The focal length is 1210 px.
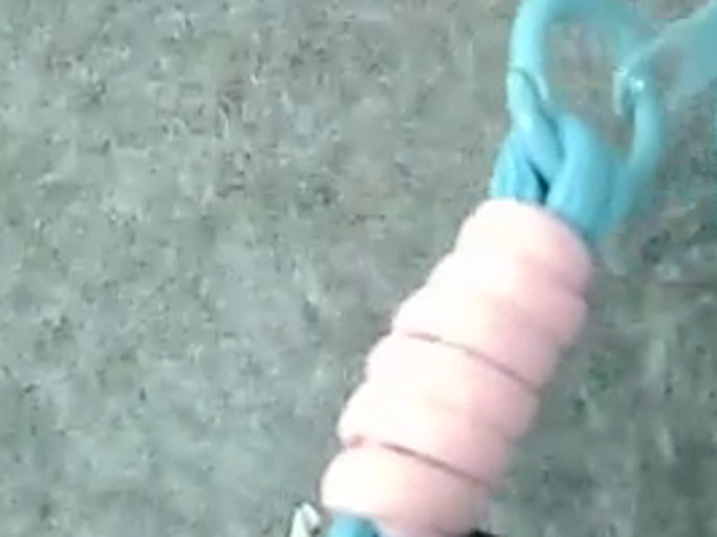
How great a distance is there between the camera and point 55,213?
0.736 ft

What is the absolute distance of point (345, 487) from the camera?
0.398ft

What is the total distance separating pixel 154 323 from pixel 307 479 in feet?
0.127

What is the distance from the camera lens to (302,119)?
0.214 m

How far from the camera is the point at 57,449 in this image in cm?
21.5

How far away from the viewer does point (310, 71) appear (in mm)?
215

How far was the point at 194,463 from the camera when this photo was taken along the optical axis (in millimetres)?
208

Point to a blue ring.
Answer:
[584, 81]

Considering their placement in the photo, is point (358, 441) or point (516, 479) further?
point (516, 479)

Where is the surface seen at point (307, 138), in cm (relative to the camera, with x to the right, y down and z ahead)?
(-0.8, -2.2, 21.3)

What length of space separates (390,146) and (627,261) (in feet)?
0.148

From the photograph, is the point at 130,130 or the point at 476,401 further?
the point at 130,130

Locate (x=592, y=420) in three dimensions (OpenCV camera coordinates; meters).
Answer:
(0.037, 0.024, 0.189)

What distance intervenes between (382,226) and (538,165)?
6.9 cm

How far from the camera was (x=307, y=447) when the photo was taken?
202 mm

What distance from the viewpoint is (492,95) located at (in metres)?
0.205

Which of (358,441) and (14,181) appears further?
(14,181)
